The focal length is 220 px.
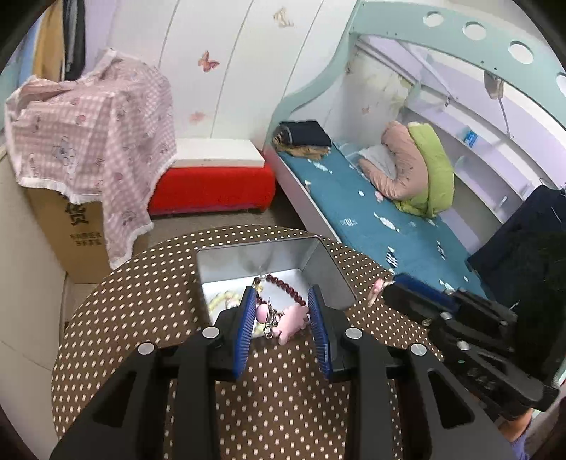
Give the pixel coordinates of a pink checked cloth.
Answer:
[88,142]

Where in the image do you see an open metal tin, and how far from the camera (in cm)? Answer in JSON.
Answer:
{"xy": [329, 262], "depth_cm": 24.6}

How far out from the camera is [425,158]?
1121 millimetres

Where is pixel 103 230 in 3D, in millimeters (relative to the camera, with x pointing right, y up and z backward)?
(-669, 27, -605)

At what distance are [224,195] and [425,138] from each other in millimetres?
1346

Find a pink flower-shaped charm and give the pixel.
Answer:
(293,320)

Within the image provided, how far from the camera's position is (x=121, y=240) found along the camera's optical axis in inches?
21.79

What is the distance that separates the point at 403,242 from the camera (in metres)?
1.002

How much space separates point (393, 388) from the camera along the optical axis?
0.165 meters

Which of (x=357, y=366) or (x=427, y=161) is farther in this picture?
(x=427, y=161)

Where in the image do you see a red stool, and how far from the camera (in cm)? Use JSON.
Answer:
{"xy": [212, 188], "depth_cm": 113.2}

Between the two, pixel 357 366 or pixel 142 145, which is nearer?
pixel 357 366

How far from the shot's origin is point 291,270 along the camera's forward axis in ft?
0.977

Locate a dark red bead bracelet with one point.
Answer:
(281, 283)

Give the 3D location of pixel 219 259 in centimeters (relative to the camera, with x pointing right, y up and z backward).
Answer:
(-6.7, -2.3, -21.7)

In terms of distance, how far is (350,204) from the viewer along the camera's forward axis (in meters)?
1.080

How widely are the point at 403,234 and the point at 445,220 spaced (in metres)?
0.774

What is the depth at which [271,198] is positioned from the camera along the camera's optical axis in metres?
1.391

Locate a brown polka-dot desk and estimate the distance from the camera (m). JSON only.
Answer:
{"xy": [141, 301], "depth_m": 0.200}

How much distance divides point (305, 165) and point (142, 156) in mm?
883

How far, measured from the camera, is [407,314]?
12.3 centimetres

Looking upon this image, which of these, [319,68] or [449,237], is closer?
[319,68]

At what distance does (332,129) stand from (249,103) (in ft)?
2.288
